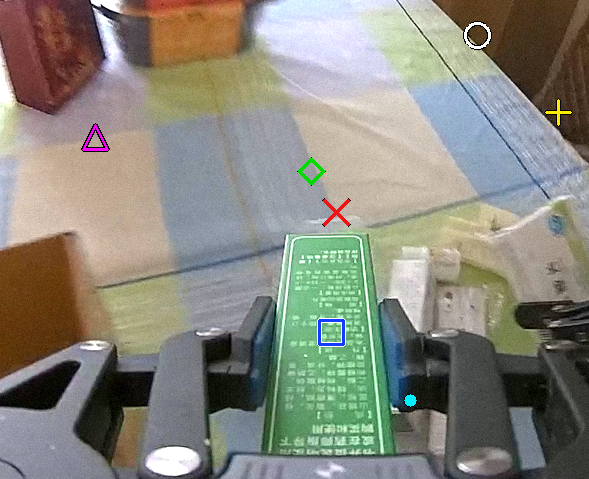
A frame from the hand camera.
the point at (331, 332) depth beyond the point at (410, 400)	2.5 cm
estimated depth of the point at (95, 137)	49.2 cm
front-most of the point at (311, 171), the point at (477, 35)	The point at (311, 171)
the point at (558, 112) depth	99.1 cm
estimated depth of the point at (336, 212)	45.9 cm
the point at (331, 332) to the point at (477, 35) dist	97.1 cm
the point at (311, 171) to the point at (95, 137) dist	21.5 cm
